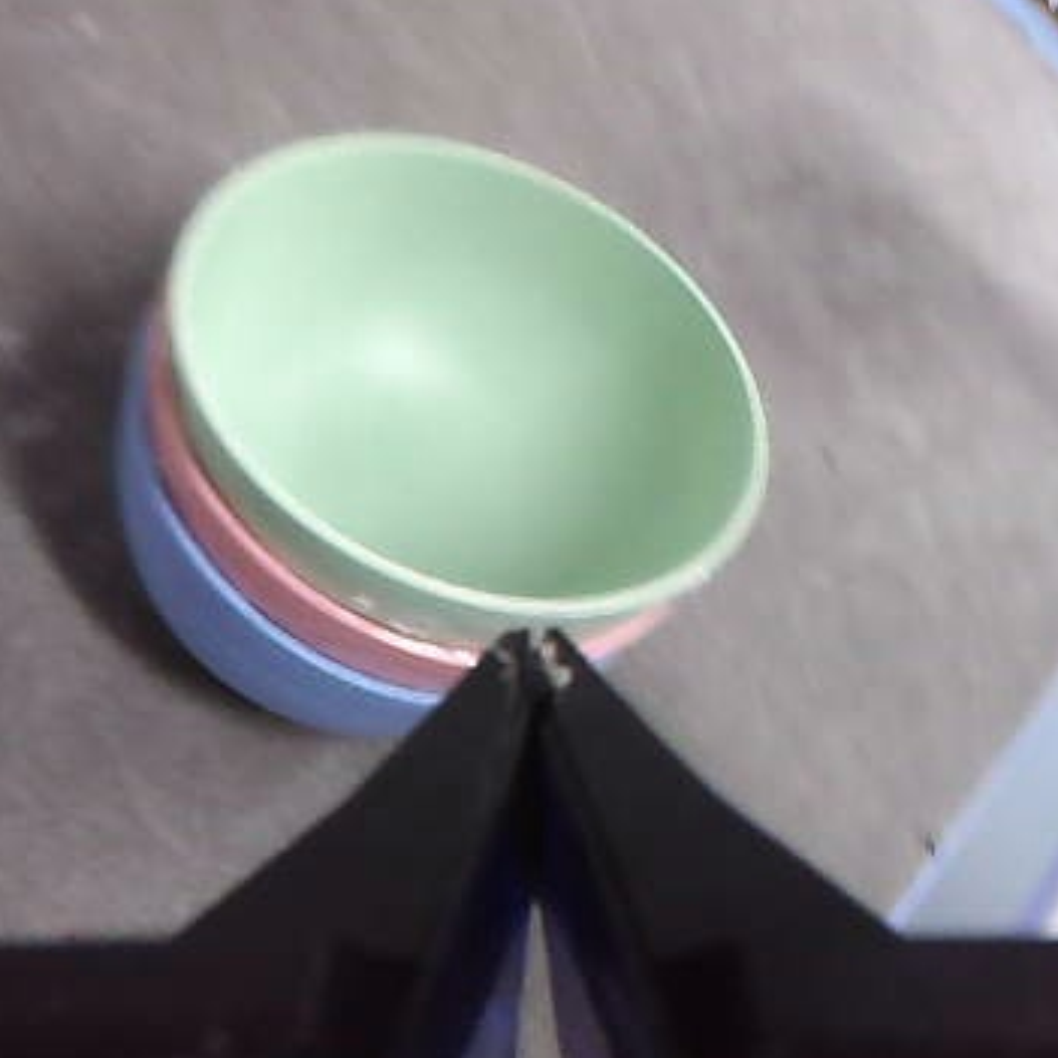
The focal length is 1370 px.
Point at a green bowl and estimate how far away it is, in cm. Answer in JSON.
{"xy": [465, 378], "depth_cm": 41.3}
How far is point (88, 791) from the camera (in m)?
0.332
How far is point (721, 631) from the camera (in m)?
0.477
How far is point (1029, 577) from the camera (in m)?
0.585
